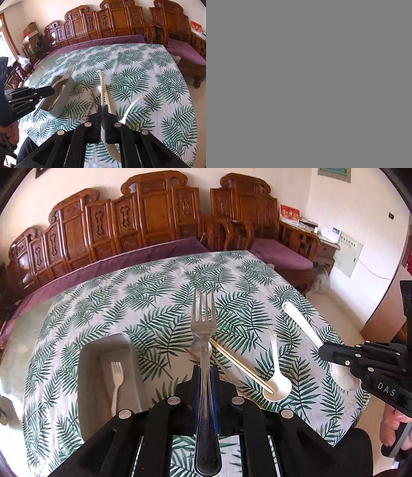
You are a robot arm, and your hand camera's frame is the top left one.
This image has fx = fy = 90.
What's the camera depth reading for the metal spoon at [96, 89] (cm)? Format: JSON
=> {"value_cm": 36.4}
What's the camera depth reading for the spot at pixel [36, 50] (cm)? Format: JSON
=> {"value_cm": 143.4}
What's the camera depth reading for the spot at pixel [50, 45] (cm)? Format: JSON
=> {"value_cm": 160.1}
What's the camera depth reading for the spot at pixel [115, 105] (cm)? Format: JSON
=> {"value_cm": 29.3}
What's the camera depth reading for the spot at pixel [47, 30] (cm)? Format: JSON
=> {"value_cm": 138.2}
